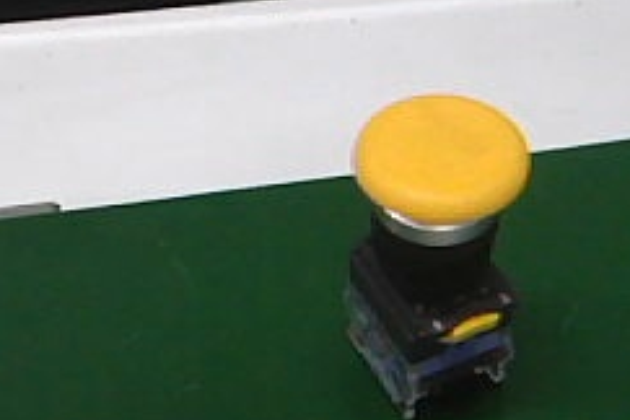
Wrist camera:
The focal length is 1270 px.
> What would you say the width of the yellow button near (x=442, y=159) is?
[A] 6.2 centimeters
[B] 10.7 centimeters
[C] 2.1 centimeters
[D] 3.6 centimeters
D
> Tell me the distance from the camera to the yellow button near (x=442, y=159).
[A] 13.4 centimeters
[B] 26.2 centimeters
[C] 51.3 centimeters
B
